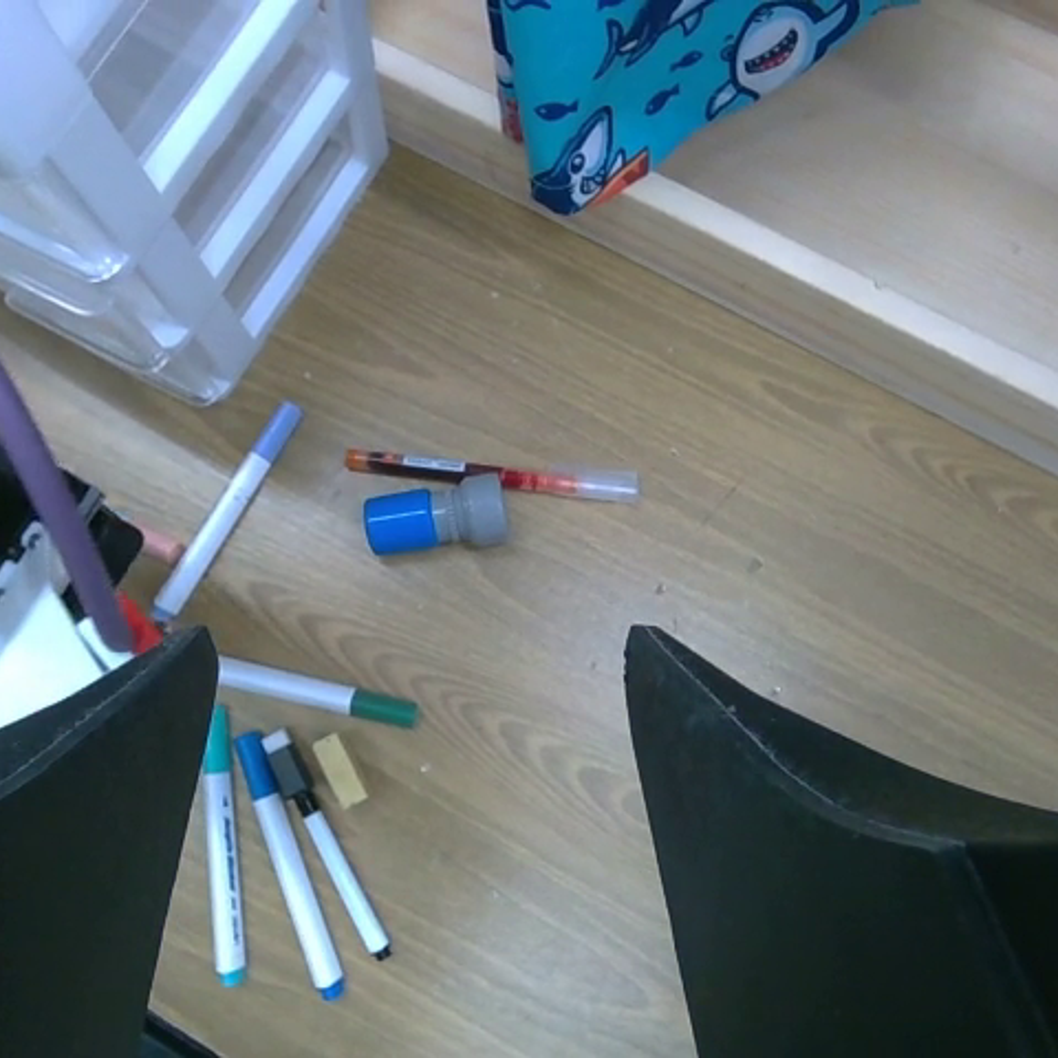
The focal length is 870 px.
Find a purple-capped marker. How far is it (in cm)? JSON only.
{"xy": [203, 549], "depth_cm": 41.6}
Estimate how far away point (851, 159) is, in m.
0.44
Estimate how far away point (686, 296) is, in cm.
44.0
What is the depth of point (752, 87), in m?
0.39
